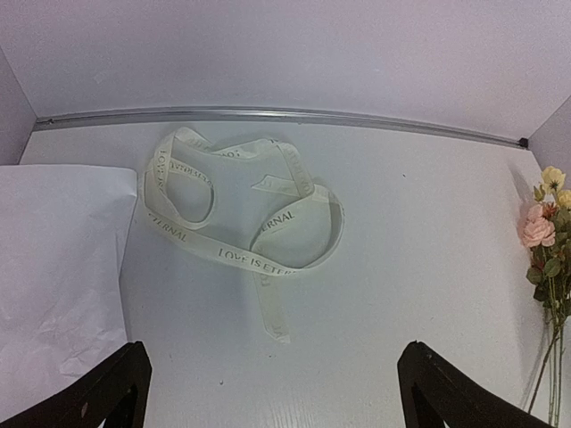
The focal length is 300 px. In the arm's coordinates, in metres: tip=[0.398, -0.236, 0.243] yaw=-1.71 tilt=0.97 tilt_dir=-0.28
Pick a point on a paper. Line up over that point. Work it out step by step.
Paper: pixel (66, 214)
Going straight down, the gripper lands at: (236, 361)
Error right in the picture ≈ -0.247 m
Error up in the picture ≈ 0.162 m
Picture right, in the arm's axes = (cos(yaw), sin(yaw)) = (cos(-1.71), sin(-1.71)) = (-0.139, -0.990)
Picture up, in the arm's axes = (-sin(yaw), cos(yaw)) = (0.990, -0.139)
Move = error right × picture right + error up × picture up = -0.247 × (-0.139, -0.990) + 0.162 × (0.990, -0.139) = (0.195, 0.222) m
New position = tip + move = (0.398, -0.236) + (0.195, 0.222) = (0.593, -0.014) m
Length of the move = √(0.195² + 0.222²) = 0.295 m
Lined up before moving (within 0.02 m)? 0.295 ≥ 0.02, so no
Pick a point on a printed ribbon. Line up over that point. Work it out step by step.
Printed ribbon: pixel (163, 214)
Going straight down, the gripper lands at: (236, 361)
Error right in the picture ≈ -0.101 m
Error up in the picture ≈ 0.175 m
Picture right, in the arm's axes = (cos(yaw), sin(yaw)) = (cos(-1.71), sin(-1.71)) = (-0.139, -0.990)
Picture up, in the arm's axes = (-sin(yaw), cos(yaw)) = (0.990, -0.139)
Move = error right × picture right + error up × picture up = -0.101 × (-0.139, -0.990) + 0.175 × (0.990, -0.139) = (0.187, 0.076) m
New position = tip + move = (0.398, -0.236) + (0.187, 0.076) = (0.585, -0.160) m
Length of the move = √(0.187² + 0.076²) = 0.202 m
Lined up before moving (within 0.02 m)? 0.202 ≥ 0.02, so no
